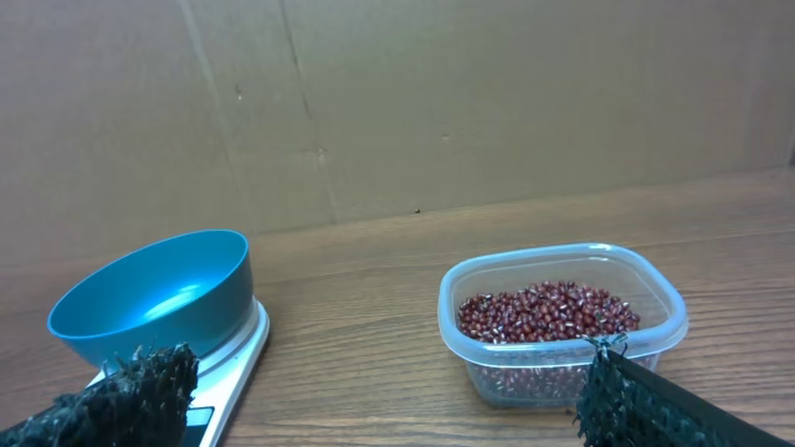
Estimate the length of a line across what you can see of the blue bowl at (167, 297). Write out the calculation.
True span ≈ 16.6 cm
Edges: (51, 311), (252, 287)
Apparent span = sqrt((252 - 51)^2 + (311 - 287)^2) = 202 px
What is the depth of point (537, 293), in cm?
32.9
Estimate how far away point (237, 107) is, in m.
0.597
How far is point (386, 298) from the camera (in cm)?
44.4
